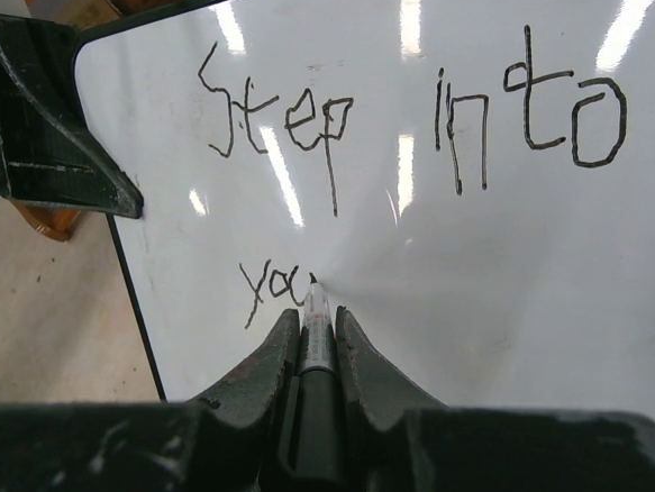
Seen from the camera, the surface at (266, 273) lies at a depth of 23.7cm.
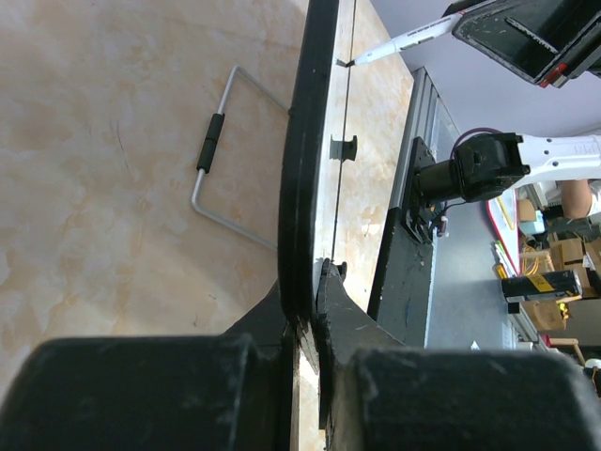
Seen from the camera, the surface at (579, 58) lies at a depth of 25.9cm.
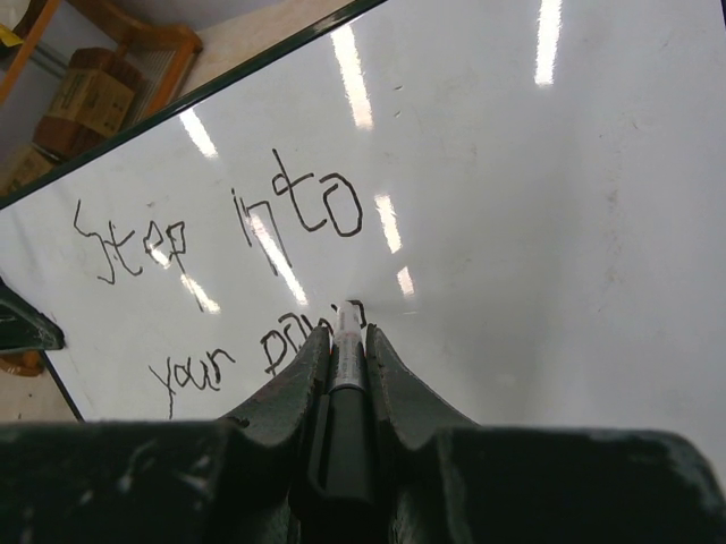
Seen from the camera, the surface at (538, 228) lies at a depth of 18.6cm.
